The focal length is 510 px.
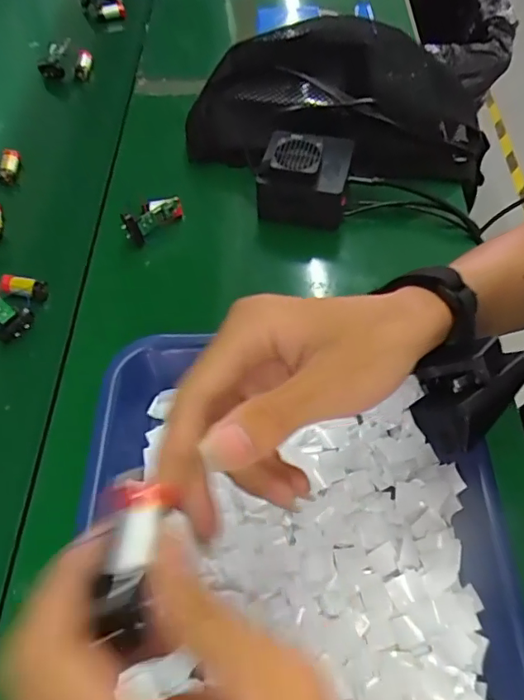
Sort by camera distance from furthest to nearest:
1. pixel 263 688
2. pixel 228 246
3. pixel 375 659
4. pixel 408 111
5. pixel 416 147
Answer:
pixel 408 111, pixel 228 246, pixel 416 147, pixel 375 659, pixel 263 688

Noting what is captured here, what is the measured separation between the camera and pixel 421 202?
45.6cm

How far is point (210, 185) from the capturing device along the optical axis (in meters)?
0.51

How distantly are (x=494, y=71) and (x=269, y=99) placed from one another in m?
0.74

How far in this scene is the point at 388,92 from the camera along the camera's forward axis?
23.28 inches

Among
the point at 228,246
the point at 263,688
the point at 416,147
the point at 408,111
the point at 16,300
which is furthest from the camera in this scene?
the point at 408,111

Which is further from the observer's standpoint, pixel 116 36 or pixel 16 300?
pixel 116 36

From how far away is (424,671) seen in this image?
27.4 cm

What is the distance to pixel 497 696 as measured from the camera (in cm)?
26.5

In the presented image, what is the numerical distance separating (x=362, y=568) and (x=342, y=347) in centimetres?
17.2

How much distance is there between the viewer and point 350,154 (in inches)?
17.85

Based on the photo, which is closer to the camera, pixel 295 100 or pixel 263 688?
pixel 263 688

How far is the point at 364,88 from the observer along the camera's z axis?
0.56 metres

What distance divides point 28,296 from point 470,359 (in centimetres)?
35.5

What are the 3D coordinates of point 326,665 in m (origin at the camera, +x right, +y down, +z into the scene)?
(0.036, 0.174, 0.281)

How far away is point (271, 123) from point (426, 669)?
1.399ft

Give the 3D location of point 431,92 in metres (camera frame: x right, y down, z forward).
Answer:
(0.210, -0.321, 0.631)

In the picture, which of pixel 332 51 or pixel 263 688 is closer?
pixel 263 688

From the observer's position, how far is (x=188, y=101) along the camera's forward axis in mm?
568

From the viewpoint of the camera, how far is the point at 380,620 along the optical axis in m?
0.29

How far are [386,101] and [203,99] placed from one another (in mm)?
239

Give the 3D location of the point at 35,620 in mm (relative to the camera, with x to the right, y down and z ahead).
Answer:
(-59, 70, 132)

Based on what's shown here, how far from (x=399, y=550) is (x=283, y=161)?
0.31 m
